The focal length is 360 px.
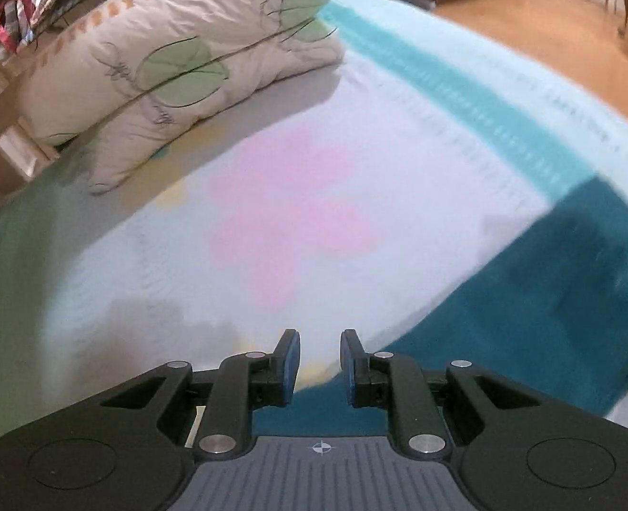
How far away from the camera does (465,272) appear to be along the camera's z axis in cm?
34.8

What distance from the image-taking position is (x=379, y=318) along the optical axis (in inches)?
13.76

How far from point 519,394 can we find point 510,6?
5.790ft

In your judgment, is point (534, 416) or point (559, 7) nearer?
point (534, 416)

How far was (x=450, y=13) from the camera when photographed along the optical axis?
1158 millimetres

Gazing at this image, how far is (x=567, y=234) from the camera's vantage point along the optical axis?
12.95 inches

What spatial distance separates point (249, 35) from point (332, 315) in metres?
0.462

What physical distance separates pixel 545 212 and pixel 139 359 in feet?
1.733

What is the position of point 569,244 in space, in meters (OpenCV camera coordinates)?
(0.283, -0.014, 0.323)

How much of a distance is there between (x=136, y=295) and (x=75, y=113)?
1.005ft

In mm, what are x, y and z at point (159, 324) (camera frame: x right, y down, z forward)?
(-197, 87, 419)

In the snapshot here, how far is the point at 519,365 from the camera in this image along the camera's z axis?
11.22 inches

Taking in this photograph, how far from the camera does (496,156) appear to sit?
407mm

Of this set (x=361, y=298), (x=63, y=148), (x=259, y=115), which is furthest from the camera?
(x=63, y=148)

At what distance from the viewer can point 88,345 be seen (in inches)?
17.09

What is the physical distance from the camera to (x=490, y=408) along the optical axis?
2.67 inches

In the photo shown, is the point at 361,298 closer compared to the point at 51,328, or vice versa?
the point at 361,298

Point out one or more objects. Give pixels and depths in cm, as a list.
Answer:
- teal pants (561, 301): 29.9 cm
- bed sheet (285, 225): 44.0 cm
